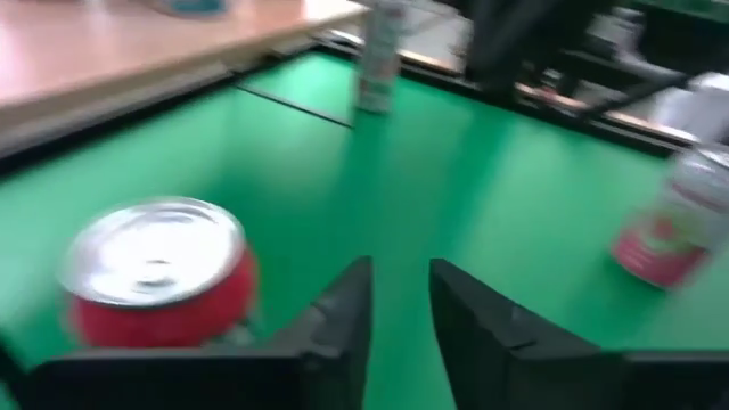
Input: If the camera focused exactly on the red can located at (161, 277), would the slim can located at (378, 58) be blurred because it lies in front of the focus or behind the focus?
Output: Behind the focus
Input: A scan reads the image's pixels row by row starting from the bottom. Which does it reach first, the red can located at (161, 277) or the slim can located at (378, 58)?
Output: The red can
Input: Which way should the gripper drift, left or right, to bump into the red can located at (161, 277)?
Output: Left
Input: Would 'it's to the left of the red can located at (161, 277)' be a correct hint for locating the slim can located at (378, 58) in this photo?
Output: No
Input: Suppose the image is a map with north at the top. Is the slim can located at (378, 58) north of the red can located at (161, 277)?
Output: Yes
